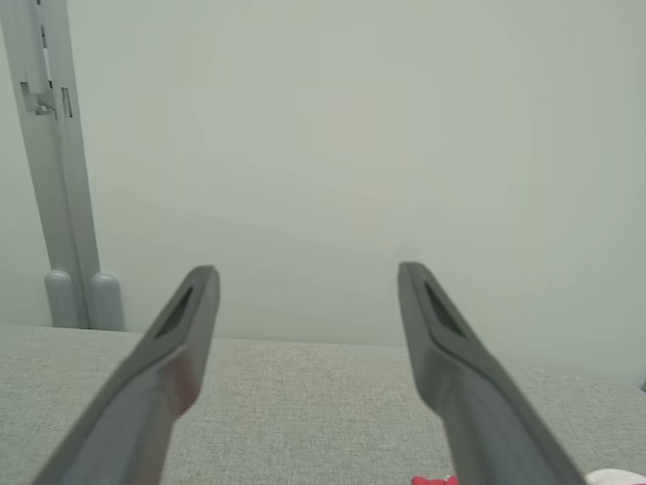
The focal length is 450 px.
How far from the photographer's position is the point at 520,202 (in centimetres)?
62.7

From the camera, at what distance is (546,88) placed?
558 millimetres

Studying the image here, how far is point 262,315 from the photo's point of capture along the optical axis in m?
0.69

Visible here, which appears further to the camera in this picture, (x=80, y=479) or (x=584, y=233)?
(x=584, y=233)

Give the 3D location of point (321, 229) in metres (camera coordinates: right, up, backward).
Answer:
(-0.003, 0.018, -0.629)

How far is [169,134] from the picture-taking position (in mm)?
553

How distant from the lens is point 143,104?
21.04 inches

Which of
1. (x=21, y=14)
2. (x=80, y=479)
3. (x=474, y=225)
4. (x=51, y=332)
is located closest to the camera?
(x=80, y=479)

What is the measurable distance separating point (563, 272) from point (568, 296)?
4.7 centimetres

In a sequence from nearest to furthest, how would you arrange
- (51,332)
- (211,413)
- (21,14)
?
(211,413) < (51,332) < (21,14)

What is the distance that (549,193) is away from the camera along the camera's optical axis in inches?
24.58

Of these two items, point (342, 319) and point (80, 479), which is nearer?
point (80, 479)

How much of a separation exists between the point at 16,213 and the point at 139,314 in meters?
0.23

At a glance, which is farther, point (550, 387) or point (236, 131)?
point (236, 131)

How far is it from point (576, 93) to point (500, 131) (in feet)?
0.31

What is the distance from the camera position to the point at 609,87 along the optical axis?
56.3 centimetres

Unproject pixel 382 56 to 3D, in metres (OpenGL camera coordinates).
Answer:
(0.068, 0.215, -0.528)

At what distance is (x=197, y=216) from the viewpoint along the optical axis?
608 mm

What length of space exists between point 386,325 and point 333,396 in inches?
15.21

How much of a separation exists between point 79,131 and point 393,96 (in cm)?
39.1

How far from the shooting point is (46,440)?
0.867 feet

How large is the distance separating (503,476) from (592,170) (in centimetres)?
65.1

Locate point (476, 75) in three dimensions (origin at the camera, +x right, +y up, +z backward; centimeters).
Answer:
(18.0, 19.7, -54.5)
